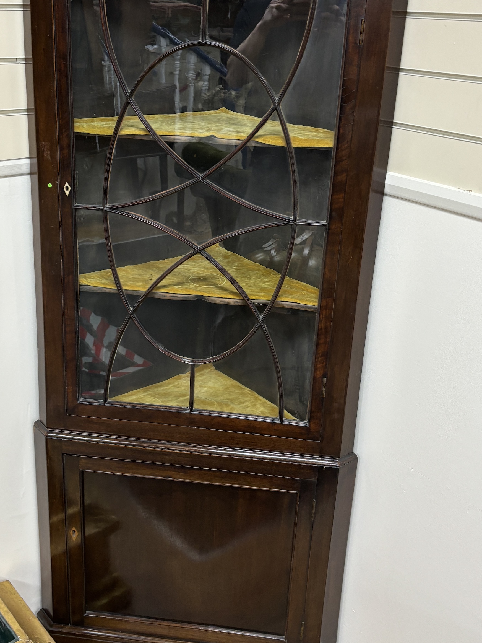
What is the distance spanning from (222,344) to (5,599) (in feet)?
2.86

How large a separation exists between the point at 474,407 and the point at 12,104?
1167 millimetres

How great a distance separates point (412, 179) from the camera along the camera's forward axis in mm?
1448

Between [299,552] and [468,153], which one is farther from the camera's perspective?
[299,552]

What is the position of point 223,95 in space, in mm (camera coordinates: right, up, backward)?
(-35, 453, -1368)

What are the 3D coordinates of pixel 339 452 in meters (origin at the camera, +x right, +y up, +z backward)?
(0.22, -0.30, -1.63)

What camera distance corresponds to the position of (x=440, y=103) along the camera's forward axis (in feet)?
4.49

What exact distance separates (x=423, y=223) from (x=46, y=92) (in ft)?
2.69

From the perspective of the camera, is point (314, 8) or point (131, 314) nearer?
point (314, 8)

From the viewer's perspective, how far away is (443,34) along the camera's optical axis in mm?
1329

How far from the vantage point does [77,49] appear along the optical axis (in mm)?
1345

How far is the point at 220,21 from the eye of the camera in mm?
1311

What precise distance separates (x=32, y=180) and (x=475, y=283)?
3.17 feet

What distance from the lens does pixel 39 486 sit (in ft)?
5.88

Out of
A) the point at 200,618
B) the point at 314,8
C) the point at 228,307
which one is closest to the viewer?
the point at 314,8

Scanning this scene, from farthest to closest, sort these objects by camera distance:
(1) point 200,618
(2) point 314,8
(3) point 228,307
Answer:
(1) point 200,618 → (3) point 228,307 → (2) point 314,8

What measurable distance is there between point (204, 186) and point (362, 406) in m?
0.65

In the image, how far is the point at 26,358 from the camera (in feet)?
5.58

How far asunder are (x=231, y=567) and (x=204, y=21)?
1266 millimetres

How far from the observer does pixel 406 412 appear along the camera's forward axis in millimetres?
1592

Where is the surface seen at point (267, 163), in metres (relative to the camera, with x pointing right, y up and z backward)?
(0.05, 0.32, -1.40)

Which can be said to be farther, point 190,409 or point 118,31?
point 190,409

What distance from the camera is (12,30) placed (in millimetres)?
1420
